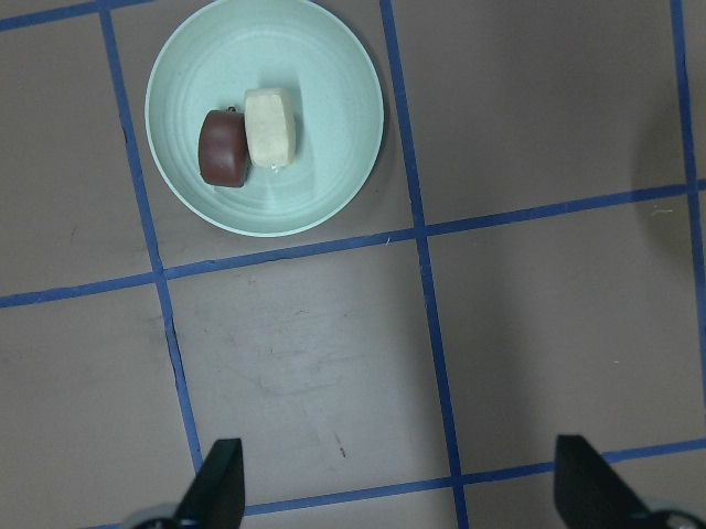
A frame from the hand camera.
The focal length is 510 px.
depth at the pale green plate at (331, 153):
44.9 centimeters
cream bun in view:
yes
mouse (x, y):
no mouse in this image
